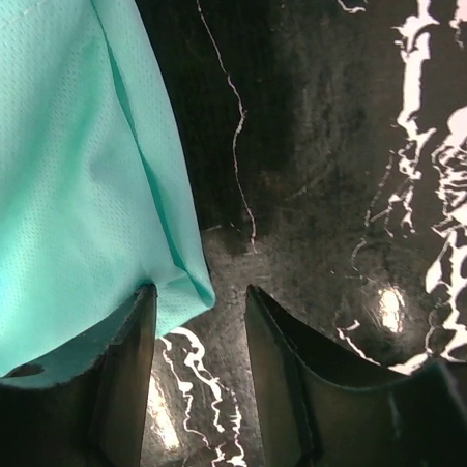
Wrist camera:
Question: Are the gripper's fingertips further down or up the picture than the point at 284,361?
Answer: The gripper's fingertips are further up in the picture.

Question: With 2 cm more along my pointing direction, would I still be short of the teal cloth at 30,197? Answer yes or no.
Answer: no

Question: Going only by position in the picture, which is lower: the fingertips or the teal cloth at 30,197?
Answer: The fingertips are lower in the picture.

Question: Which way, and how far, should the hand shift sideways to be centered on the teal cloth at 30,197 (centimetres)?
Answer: 5.1 cm left, roughly.

